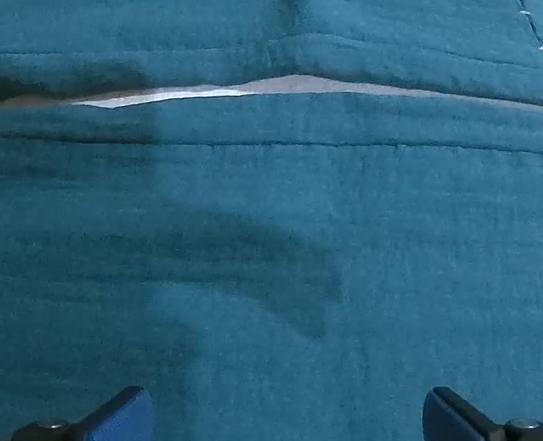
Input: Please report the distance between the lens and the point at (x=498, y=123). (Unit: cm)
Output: 25.7 centimetres
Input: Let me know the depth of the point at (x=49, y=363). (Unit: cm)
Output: 18.7 centimetres
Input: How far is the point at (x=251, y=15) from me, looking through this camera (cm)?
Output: 28.1 centimetres
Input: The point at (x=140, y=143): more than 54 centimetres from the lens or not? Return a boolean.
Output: False
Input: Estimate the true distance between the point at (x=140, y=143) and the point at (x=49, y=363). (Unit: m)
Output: 0.109 metres
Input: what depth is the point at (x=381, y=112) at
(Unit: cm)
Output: 25.3 centimetres
